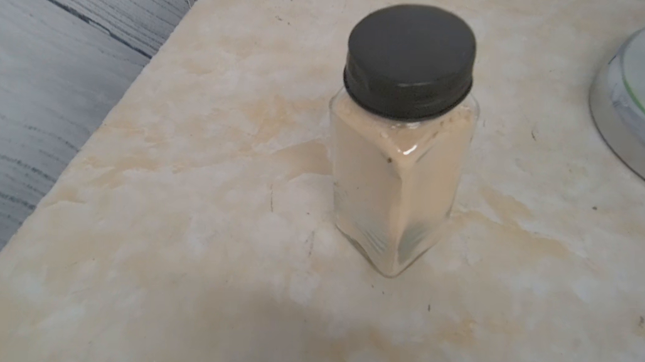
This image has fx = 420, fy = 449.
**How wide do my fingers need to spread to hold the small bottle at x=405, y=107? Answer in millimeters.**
50 millimeters.

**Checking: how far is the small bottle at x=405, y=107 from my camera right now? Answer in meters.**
0.132 meters.

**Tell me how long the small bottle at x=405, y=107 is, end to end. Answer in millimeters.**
106 millimeters.

